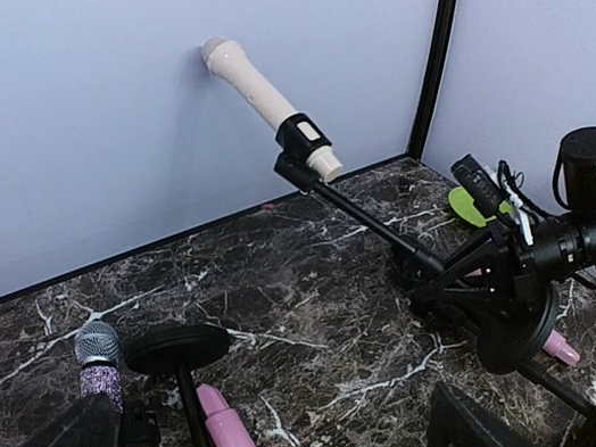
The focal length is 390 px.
How long would a straight line from point (56, 88) to point (40, 341) be? (in millimetres) A rough figure will do. 318
I'd like the distance from the camera to point (396, 399). (in millimetres) A rough figure will do. 412
Tell me the distance from the viewpoint to point (275, 147). (in millimetres) A rough figure will do. 667
What distance separates point (537, 27) from the camera? (in millimetres) A rough figure will do. 609
the depth at point (40, 341)? (in millimetres) A rough figure will do. 403
Work out how far point (233, 299) is from the camera's viewpoint. (in millimetres) A rough figure will do. 508
